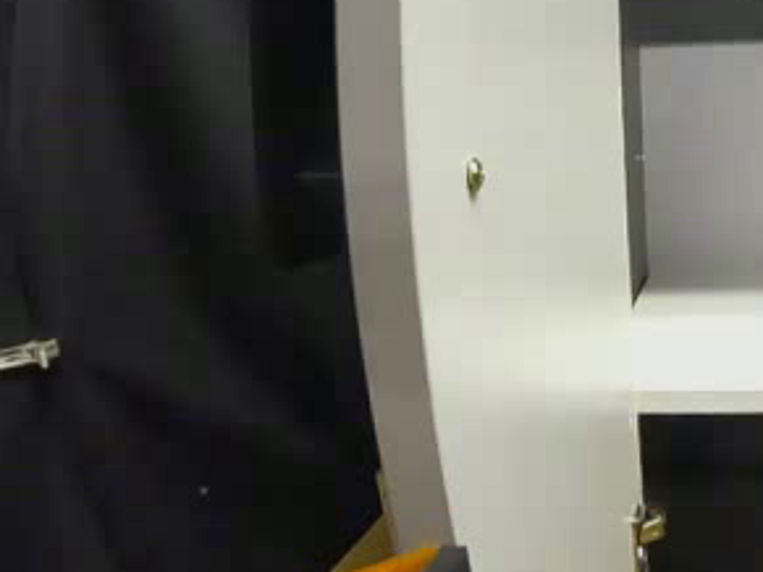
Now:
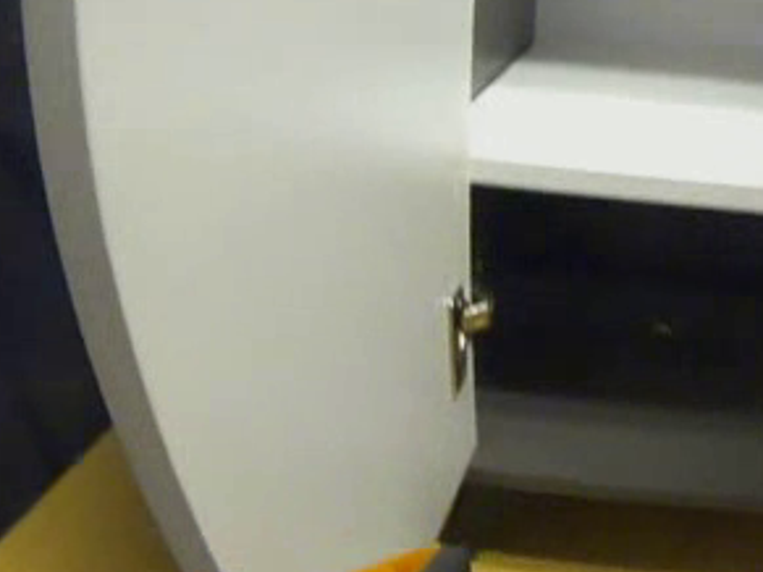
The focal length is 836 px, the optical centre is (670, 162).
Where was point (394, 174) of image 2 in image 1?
[579, 412]
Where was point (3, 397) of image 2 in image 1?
out of view
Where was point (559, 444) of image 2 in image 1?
out of view
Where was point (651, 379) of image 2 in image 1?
out of view
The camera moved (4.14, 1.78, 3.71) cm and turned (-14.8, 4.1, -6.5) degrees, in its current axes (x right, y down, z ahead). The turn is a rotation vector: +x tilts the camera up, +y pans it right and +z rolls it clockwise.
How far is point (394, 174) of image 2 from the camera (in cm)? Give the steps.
Match in image 1: (579, 412)
Lens distortion: too large to triangulate
Depth ~ 29.7 cm
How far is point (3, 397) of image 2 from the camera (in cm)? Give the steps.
Match in image 1: out of view, so can't triangulate
Depth ~ 77.9 cm
